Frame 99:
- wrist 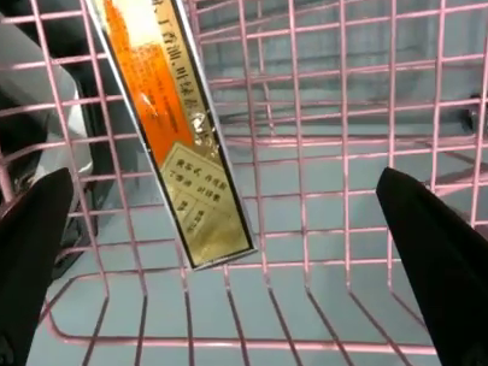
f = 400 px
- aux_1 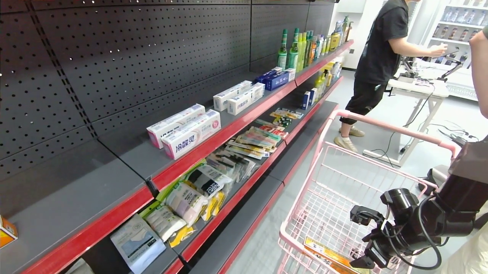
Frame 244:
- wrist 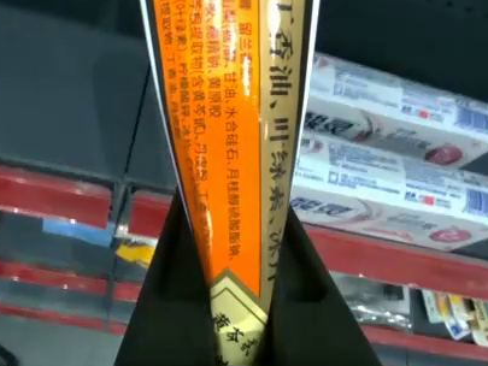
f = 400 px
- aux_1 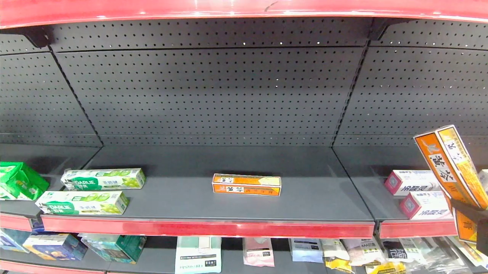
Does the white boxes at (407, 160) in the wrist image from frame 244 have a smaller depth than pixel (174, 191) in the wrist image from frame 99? No
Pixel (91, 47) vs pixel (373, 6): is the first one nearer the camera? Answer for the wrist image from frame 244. Yes
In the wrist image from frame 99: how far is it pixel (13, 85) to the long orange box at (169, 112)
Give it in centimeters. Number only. 56.0
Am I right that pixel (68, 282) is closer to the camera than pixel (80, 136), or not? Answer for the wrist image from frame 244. No
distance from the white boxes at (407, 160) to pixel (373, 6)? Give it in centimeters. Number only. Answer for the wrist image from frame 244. 25.0
